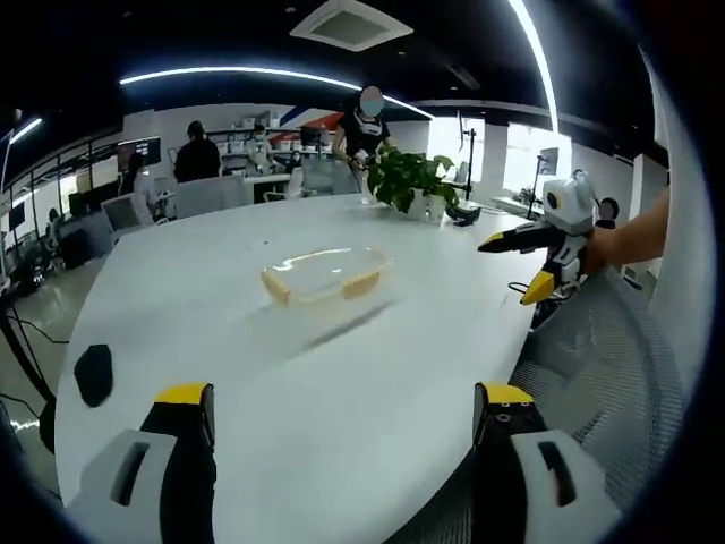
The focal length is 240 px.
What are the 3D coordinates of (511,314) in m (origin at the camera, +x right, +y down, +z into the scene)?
(0.275, 0.072, 0.359)

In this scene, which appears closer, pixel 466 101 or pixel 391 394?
pixel 391 394

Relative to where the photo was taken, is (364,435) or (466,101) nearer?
(364,435)

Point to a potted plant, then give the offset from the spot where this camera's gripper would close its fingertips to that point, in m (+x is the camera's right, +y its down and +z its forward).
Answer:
(408, 178), offset (0.186, -0.390, 0.673)

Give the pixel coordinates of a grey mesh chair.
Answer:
(616, 374)

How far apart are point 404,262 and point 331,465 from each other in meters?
0.442

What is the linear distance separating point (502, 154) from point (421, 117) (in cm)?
237.6

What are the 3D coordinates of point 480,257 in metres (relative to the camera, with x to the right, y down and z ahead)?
(0.341, -0.044, 0.598)

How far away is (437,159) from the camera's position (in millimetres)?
850

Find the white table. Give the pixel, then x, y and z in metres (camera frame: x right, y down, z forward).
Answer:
[227, 340], at (-0.168, 0.086, 0.272)

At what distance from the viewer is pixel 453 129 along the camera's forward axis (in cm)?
482.2

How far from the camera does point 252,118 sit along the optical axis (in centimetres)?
424.5

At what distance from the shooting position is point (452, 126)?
4.812 metres

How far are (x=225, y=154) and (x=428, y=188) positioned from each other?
16.092ft

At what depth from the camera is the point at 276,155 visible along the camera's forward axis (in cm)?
444.1

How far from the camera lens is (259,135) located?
4.224 m

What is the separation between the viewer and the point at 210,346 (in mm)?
257

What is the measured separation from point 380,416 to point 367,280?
16.3 cm

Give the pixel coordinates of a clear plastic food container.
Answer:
(326,274)

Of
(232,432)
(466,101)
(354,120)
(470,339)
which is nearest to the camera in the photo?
(232,432)

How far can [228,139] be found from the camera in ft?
13.469
